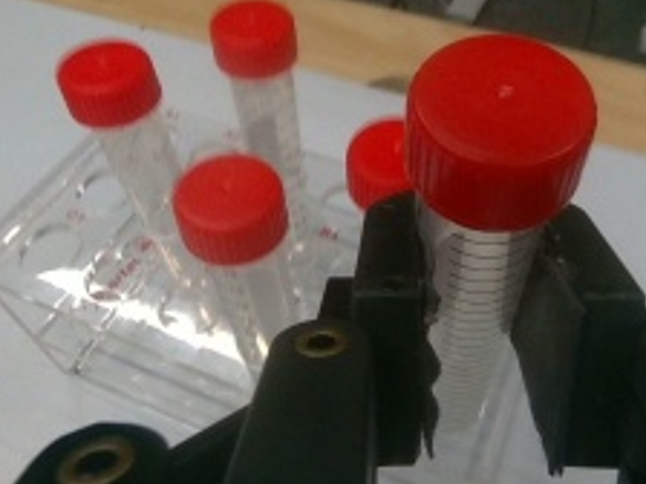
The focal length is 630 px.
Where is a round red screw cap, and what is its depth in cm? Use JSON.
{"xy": [500, 110], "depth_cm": 6.5}
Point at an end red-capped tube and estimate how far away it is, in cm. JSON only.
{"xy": [111, 87], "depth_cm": 13.9}
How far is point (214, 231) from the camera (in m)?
0.114
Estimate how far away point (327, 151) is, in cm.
30.3
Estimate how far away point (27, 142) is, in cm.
30.3
